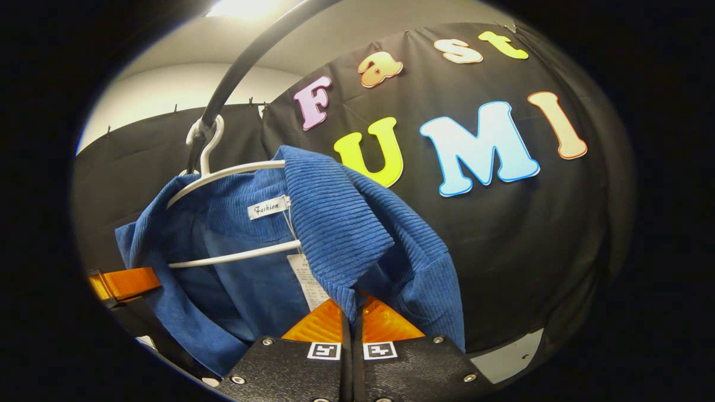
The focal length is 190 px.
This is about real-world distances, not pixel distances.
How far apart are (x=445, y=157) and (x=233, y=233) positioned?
616mm

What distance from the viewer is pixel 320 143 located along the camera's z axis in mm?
864

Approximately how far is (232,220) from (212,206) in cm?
3.6

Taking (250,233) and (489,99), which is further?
(489,99)

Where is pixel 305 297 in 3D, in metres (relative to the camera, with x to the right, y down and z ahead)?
(-0.056, 0.118, 0.176)

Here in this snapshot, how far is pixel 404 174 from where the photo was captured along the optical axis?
66.2cm

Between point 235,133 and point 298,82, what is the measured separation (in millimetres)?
614

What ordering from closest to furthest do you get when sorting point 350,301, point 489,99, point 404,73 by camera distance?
point 350,301, point 489,99, point 404,73

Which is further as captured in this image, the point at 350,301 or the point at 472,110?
the point at 472,110

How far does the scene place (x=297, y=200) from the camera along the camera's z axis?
115 mm

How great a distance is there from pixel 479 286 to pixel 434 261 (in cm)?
65.1

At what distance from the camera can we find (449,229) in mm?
581

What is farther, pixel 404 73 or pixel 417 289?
pixel 404 73

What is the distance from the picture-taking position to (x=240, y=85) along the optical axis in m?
1.365

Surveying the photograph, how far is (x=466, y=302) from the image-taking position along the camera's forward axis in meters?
0.551

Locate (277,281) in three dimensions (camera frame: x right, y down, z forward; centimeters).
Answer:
(-8.8, 10.1, 18.0)

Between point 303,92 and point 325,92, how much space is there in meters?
0.173

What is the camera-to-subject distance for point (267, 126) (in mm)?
1061

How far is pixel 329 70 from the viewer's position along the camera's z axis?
76.0 cm

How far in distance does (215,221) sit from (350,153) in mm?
673

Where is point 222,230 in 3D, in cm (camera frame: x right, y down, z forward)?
(-15.4, 3.7, 17.3)

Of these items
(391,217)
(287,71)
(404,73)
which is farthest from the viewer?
(287,71)

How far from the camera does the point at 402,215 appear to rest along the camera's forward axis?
131mm
